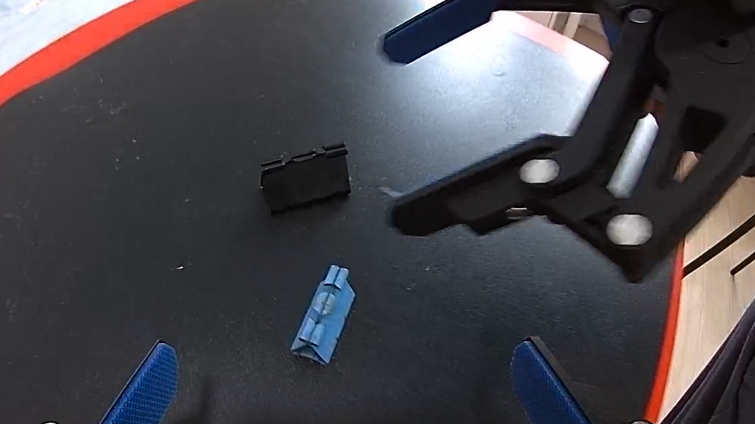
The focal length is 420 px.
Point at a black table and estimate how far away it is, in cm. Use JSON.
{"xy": [3, 214], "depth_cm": 17.9}
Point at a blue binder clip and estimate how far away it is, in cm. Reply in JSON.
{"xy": [324, 316], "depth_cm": 14.6}
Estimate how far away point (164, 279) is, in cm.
16.6
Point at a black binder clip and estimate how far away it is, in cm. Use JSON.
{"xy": [305, 178], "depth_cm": 18.6}
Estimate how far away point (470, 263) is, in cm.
18.0
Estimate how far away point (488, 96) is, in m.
0.261
